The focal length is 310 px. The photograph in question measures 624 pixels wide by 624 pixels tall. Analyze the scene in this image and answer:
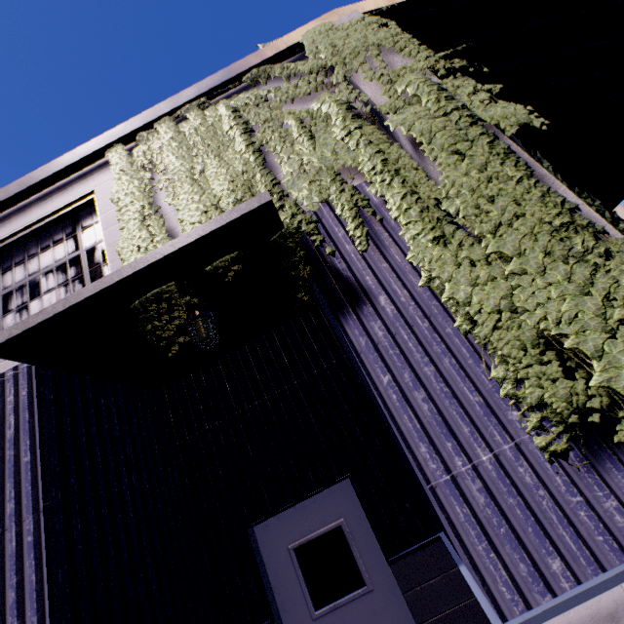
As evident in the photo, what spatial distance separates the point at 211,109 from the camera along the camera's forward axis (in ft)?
13.7

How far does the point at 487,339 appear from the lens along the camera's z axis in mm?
2408

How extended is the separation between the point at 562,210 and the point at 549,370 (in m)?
1.25

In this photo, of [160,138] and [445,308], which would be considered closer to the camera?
[445,308]

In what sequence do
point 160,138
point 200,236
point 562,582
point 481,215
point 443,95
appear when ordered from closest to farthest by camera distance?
1. point 562,582
2. point 481,215
3. point 200,236
4. point 443,95
5. point 160,138

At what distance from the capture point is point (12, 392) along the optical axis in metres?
3.21

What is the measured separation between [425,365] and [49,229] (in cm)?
508

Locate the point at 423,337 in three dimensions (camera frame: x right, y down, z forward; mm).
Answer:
(919, 213, 2568)

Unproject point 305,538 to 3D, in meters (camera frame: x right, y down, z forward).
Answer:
(-0.08, 2.95, 4.07)

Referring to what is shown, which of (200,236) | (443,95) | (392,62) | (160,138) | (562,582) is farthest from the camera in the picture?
(160,138)

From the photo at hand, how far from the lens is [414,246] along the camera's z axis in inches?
111

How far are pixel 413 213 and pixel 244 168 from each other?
6.52 ft

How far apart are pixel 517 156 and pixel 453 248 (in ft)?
3.23

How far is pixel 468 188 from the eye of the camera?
104 inches

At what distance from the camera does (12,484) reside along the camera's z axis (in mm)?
2842

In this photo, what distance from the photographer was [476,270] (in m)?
2.51

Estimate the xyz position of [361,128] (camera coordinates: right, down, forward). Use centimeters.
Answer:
(53, -199, 339)

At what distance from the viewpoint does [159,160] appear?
4008 mm

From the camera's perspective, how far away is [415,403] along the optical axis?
2402 millimetres

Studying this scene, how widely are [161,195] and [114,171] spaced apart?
0.82 metres

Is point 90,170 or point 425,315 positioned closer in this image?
point 425,315

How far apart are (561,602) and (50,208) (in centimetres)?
631
